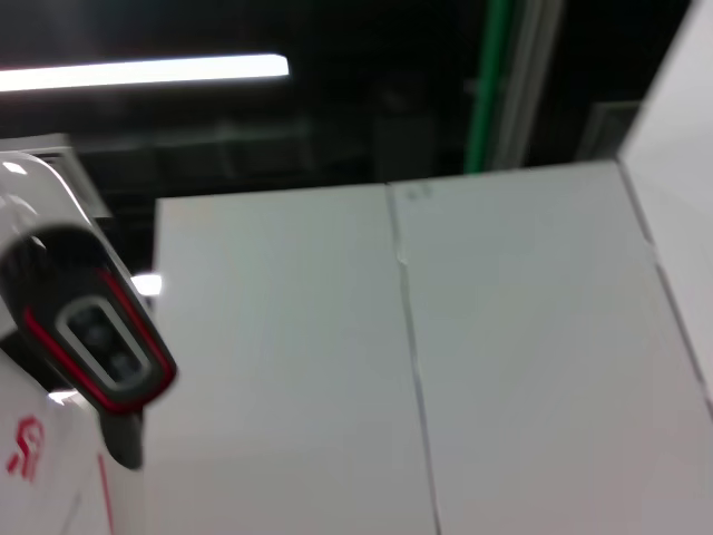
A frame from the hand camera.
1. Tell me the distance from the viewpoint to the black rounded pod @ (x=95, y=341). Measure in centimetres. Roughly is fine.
Roughly 32 cm.
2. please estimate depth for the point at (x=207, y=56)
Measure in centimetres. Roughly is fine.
Roughly 249 cm.
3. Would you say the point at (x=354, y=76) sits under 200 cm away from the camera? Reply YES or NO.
NO.
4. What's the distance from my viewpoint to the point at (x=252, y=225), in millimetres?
Roughly 1084 mm.
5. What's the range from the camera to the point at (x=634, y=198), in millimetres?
Roughly 1080 mm.
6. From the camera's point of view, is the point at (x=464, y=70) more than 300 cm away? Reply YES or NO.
NO.
